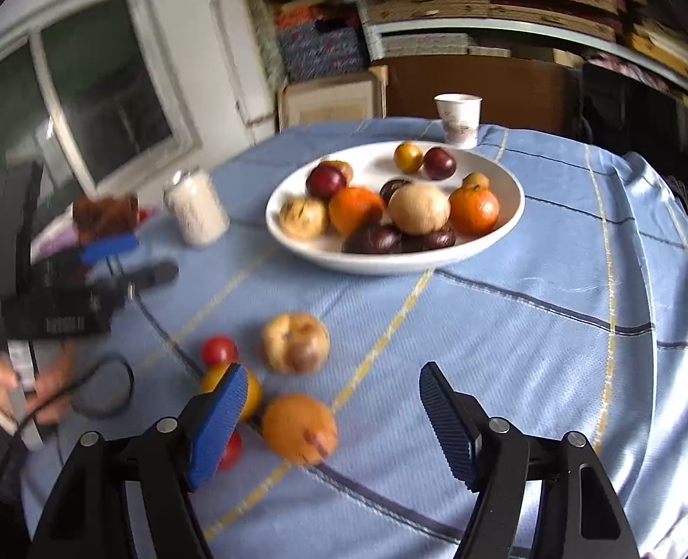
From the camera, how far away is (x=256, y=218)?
0.358m

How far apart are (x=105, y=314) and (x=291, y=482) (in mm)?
135

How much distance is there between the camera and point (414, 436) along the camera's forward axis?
0.139 metres

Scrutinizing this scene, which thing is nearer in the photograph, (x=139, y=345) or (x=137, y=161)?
(x=139, y=345)

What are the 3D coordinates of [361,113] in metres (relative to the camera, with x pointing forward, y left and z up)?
(1.228, -0.089, 0.786)

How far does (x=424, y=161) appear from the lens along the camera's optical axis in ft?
1.043

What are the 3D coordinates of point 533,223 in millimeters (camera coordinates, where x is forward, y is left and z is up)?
(247, -191, 58)

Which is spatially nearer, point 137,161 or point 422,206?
point 422,206

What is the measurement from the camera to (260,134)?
1.495 metres

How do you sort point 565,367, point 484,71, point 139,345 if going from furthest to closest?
point 484,71 → point 139,345 → point 565,367

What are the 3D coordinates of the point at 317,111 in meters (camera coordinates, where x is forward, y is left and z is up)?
(1.343, 0.131, 0.875)

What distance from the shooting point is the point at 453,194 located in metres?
0.231

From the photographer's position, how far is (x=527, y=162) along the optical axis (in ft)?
1.148

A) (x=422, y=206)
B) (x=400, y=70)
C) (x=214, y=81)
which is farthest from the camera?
(x=214, y=81)

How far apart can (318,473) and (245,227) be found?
0.293 metres

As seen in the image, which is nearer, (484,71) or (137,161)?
(484,71)

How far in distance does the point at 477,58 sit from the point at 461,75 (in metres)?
0.114

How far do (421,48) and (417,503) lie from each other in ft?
4.801

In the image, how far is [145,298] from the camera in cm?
28.7

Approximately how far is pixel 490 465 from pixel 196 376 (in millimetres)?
205

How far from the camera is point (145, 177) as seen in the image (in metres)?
1.085

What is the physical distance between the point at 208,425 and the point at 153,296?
0.909ft

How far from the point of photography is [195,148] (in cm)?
125.1
